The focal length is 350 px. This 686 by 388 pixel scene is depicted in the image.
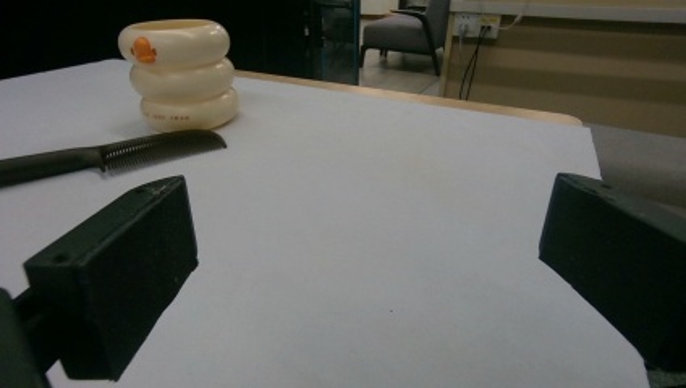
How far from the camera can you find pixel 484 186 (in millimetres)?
273

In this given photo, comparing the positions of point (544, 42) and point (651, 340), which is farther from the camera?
point (544, 42)

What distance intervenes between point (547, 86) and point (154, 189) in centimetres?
156.9

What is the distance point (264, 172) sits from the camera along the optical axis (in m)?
0.298

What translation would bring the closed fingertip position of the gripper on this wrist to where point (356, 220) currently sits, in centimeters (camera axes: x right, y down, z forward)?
(0.1, 1.2, 12.7)

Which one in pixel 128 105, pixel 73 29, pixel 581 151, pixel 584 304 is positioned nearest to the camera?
pixel 584 304

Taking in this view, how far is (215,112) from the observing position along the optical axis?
0.365 m

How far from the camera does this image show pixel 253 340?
0.534ft

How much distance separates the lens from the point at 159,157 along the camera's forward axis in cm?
31.7

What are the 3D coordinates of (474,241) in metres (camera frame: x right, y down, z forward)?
(0.082, 0.030, 0.218)

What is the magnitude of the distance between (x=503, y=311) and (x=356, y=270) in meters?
0.078

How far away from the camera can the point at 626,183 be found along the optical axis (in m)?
1.646

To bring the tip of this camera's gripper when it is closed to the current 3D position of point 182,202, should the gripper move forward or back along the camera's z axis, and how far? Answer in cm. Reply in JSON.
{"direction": "back", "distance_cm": 3.2}

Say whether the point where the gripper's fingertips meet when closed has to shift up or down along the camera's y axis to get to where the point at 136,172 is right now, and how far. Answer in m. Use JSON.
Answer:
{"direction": "up", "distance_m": 0.025}

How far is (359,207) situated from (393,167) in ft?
0.225

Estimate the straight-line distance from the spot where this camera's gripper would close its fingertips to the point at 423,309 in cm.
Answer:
8.8

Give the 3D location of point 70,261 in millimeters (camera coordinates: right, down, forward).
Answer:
(-40, 10, 52)

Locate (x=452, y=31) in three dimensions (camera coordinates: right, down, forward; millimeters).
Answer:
(449, -664, 1433)

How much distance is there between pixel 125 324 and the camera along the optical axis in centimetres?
6.1

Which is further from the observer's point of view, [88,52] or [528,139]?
[88,52]

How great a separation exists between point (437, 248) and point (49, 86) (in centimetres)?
61.4

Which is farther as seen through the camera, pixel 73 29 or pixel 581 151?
pixel 73 29

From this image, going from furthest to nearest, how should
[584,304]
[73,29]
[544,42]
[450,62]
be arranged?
1. [450,62]
2. [544,42]
3. [73,29]
4. [584,304]

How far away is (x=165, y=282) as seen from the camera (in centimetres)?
7.4

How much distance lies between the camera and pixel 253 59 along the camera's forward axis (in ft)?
5.010

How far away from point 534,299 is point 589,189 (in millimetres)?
122

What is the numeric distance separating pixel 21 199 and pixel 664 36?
5.306ft
